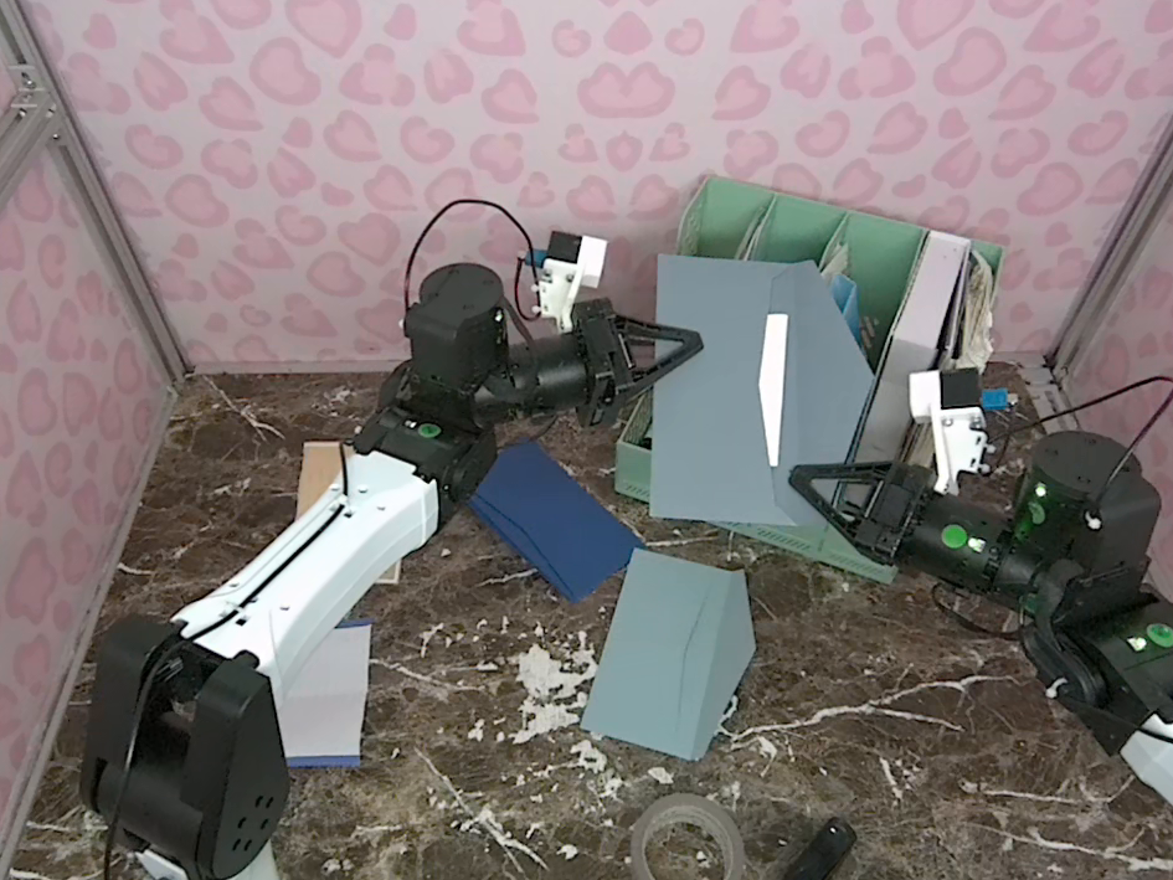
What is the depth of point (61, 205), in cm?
102.0
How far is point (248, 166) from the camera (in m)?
1.049
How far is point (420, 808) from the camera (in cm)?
87.0
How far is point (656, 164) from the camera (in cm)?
105.7
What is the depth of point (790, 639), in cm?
98.1
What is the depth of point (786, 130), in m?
1.027
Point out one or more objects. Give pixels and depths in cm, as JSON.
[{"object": "small black stapler", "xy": [808, 878], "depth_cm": 79.6}, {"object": "clear tape roll", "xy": [696, 807], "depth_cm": 82.7}]
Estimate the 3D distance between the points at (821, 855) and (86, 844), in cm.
66.9
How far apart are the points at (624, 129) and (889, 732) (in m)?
0.691
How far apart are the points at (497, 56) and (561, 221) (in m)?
0.213
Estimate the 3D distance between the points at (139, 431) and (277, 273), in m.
0.277
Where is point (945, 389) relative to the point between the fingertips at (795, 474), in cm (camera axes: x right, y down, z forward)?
9.4, -6.1, -4.7
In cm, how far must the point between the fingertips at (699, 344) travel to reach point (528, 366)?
14.2
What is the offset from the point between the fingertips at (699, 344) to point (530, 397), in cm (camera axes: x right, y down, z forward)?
-13.0, 4.4, -4.6
